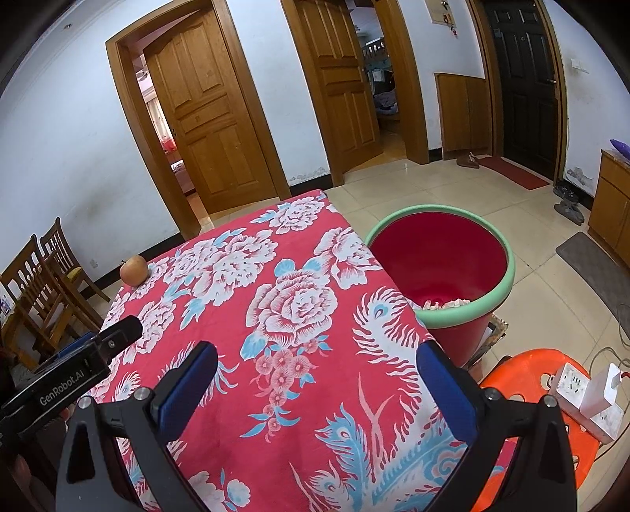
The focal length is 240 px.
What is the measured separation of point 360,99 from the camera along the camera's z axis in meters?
1.887

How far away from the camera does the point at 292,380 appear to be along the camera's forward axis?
0.682 feet

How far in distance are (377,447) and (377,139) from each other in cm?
268.9

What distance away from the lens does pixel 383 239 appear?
1.341 ft

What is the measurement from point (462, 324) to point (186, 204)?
2.139 meters

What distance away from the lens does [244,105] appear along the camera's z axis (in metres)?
1.475

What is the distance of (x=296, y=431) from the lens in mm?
170

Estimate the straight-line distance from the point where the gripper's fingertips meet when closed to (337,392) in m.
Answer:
0.090

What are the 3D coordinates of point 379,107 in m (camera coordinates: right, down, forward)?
(1.026, -2.694, 3.137)

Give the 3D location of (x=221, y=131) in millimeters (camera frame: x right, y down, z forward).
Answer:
(-790, -1181, 1645)

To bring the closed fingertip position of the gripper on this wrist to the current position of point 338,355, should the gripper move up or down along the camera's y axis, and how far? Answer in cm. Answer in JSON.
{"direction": "down", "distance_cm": 3.9}

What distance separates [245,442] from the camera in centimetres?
16.8

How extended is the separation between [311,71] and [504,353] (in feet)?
6.425

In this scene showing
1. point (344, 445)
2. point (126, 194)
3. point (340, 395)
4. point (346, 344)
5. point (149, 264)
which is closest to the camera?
point (344, 445)

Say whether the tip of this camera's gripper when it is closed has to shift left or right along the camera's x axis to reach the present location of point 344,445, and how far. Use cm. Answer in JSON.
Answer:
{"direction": "right", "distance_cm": 2.1}

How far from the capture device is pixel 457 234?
15.02 inches

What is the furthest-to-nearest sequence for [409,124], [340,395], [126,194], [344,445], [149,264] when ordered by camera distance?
[409,124], [126,194], [149,264], [340,395], [344,445]

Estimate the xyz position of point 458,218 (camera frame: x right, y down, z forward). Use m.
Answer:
(0.250, -0.097, 0.365)

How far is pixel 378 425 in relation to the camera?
15.9cm

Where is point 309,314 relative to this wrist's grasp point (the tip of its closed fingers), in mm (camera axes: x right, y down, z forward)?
(-8, 8, 135)

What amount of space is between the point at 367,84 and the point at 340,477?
274.2 cm

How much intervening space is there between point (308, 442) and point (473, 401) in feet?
0.493

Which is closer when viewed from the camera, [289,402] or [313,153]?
[289,402]

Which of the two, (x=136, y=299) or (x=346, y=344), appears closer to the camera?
(x=346, y=344)

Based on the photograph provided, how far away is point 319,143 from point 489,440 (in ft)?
6.295

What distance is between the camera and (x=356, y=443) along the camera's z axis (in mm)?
153

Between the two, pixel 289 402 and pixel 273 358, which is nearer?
pixel 289 402
